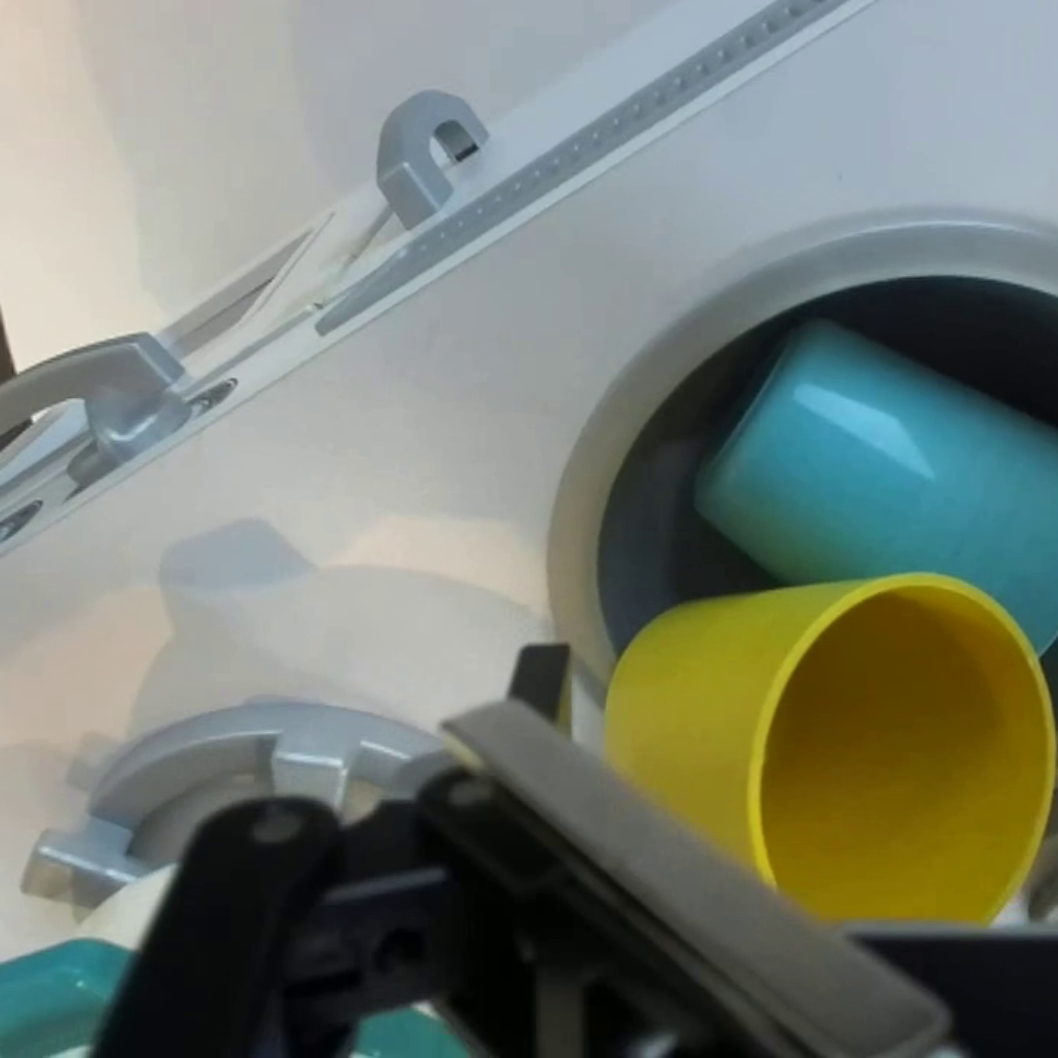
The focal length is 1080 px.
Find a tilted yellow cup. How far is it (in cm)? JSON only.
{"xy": [691, 698], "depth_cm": 22.0}
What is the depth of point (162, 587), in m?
0.25
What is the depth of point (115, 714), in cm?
27.2
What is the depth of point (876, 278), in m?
0.22
